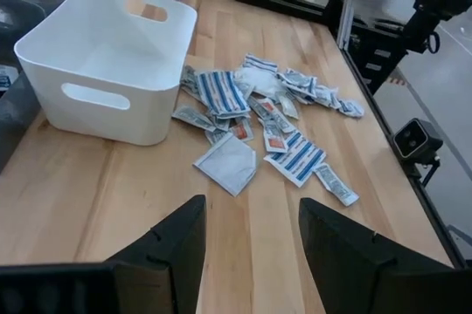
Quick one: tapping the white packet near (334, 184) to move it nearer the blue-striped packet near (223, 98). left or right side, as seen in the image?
right

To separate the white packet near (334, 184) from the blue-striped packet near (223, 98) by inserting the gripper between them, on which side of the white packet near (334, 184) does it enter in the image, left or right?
left

